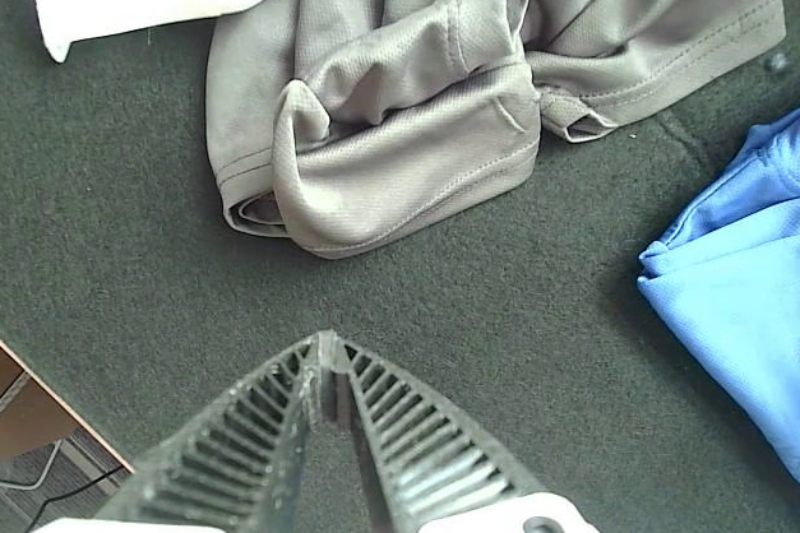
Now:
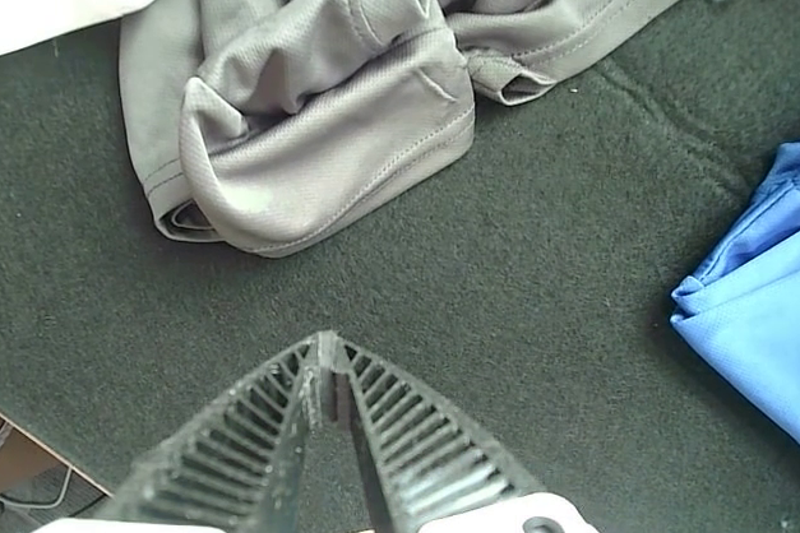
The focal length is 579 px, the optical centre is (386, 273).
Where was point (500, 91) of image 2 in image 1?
[566, 127]
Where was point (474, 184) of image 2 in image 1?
[527, 212]
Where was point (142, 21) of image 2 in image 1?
[239, 22]
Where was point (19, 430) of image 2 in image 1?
[51, 398]
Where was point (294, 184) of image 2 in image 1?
[364, 191]
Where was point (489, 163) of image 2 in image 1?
[544, 194]
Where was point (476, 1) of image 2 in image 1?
[553, 43]
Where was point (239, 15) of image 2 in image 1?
[333, 28]
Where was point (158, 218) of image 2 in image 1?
[228, 208]
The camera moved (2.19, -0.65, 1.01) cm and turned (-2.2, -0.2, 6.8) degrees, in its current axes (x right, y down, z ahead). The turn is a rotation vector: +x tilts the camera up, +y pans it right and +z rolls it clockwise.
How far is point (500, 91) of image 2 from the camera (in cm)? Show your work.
In image 1: (566, 127)
Lens distortion: small
Corrected for the turn = (566, 127) rotated by (2.2, 0.2, -6.8) degrees = (550, 82)
Shift in x = 550 - 500 = 50 px
Pixels from centre = 550 - 386 = 164 px
Depth = (focal length · move right - pixels from centre · move ahead) / shift = (579 · 2.19 - 164 · 1.01) / 50 = (1268.01 - 165.64) / 50 = 1102.37 / 50 = 22.0 cm
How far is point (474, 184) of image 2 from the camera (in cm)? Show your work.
In image 1: (527, 212)
Lens distortion: small
Corrected for the turn = (527, 212) rotated by (2.2, 0.2, -6.8) degrees = (520, 173)
Shift in x = 520 - 474 = 46 px
Pixels from centre = 520 - 386 = 134 px
Depth = (focal length · move right - pixels from centre · move ahead) / shift = (579 · 2.19 - 134 · 1.01) / 46 = (1268.01 - 135.34) / 46 = 1132.67 / 46 = 24.6 cm
